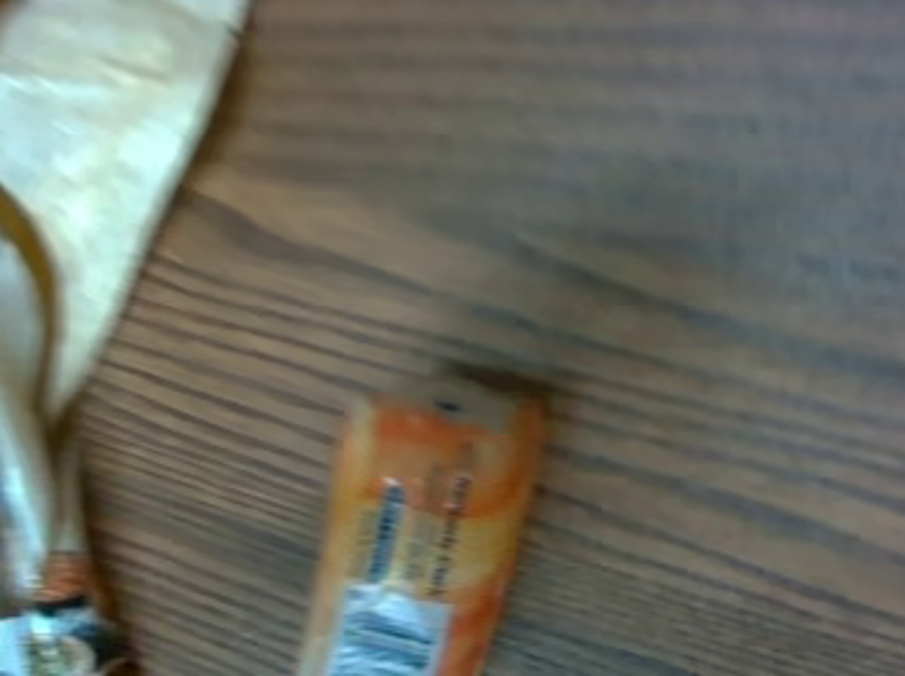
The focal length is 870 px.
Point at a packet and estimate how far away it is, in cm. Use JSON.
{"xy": [436, 457], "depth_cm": 12.1}
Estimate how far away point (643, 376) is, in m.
0.162
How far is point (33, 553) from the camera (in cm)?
18.4
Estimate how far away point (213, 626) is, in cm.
19.7
